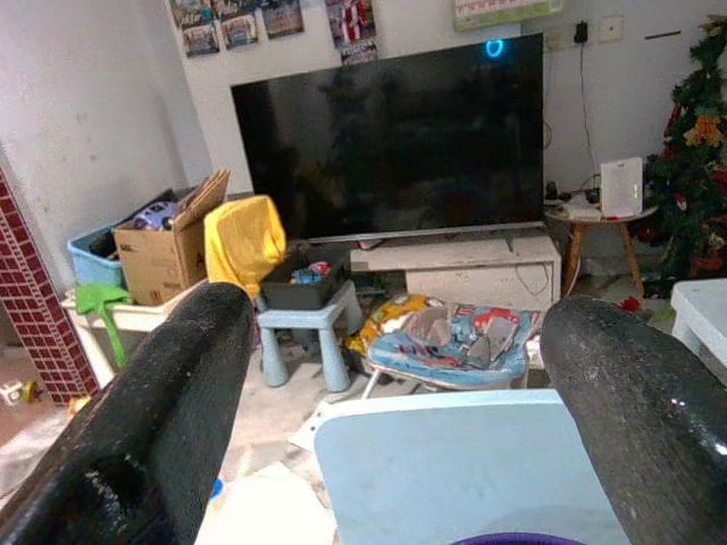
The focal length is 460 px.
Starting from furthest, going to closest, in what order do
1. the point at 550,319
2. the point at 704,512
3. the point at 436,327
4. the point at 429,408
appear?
the point at 436,327
the point at 429,408
the point at 550,319
the point at 704,512

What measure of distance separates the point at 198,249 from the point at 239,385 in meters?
1.492

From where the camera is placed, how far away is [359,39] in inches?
67.50

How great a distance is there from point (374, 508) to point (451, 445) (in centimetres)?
11.4

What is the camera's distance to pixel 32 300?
1.465 meters

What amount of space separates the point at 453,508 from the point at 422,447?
0.080 m

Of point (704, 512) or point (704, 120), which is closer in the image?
point (704, 512)

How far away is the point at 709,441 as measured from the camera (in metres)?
0.073

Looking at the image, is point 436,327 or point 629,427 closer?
point 629,427

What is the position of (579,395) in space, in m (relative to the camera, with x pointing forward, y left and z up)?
(0.080, -0.037, -0.022)

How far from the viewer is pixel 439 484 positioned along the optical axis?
48.2cm

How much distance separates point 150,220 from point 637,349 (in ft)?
5.120

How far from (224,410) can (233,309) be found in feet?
0.058

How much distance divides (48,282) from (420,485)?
1.491 m

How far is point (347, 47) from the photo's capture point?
5.694ft

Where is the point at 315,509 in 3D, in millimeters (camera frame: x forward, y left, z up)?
(1090, 120, -568)

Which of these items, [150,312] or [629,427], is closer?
[629,427]

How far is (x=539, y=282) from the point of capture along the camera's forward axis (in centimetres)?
158.6

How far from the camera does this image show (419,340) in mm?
1243

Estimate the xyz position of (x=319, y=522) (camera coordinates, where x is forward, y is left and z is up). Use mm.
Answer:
(1057, 106, -583)

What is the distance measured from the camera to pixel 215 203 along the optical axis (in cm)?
154.4

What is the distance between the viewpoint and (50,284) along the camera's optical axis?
1500mm

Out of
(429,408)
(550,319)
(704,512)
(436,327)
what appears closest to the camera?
(704,512)
